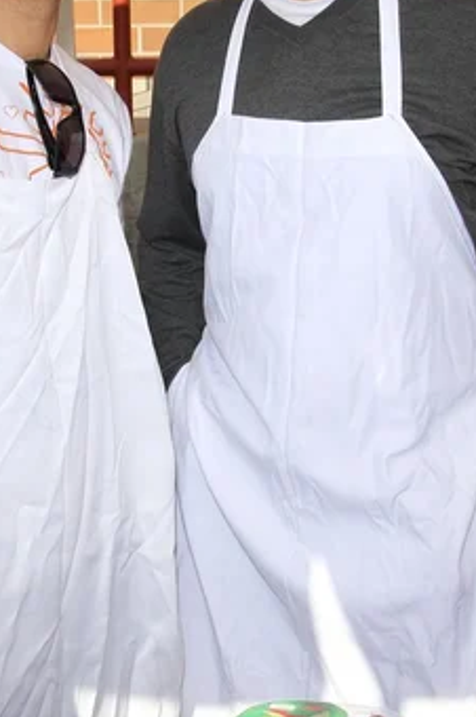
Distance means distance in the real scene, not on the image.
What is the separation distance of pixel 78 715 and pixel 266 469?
0.42 metres

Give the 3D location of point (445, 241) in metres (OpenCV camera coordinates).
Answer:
(0.28, -0.16, 1.74)

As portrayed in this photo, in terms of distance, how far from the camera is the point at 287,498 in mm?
1793

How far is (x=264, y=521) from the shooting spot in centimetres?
182

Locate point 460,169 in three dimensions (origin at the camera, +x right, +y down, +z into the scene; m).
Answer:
(0.30, -0.26, 1.75)

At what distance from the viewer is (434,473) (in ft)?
5.72

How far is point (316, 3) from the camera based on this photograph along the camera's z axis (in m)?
1.78

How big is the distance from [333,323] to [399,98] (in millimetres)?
313

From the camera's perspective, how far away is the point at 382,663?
1.83 metres

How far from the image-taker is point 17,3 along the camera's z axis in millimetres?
1688

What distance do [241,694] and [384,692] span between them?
0.21 metres

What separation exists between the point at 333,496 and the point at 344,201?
0.40 m

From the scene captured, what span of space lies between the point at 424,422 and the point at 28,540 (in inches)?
21.4

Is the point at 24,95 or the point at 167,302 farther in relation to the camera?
the point at 167,302

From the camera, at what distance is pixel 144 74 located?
3.16 m

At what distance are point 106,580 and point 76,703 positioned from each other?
0.18 meters

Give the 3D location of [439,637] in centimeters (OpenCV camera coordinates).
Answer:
(27, 38, 181)

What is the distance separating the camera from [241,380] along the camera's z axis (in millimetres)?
1796

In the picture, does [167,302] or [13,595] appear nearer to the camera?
[13,595]

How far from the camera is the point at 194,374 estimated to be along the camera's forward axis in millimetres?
1925
